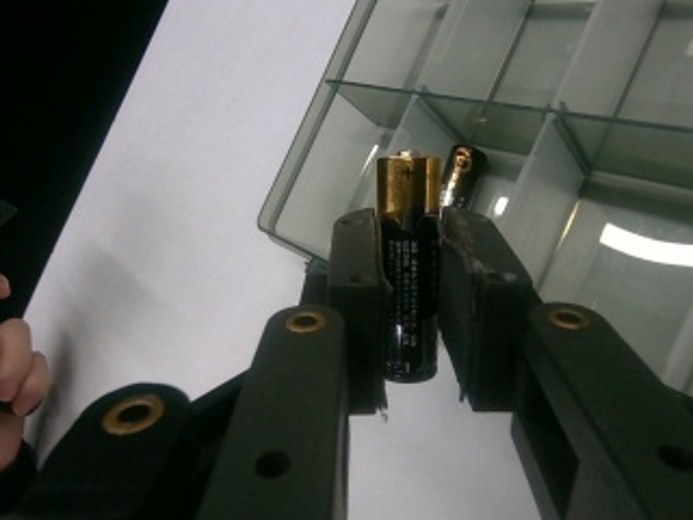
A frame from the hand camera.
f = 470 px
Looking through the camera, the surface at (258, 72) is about 29.7 cm away.
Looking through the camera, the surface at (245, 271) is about 25.2 cm away.
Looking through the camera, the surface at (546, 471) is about 6.6 cm away.
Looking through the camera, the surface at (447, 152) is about 17.3 cm away.
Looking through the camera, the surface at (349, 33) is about 18.8 cm away.
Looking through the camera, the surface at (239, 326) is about 24.3 cm away.
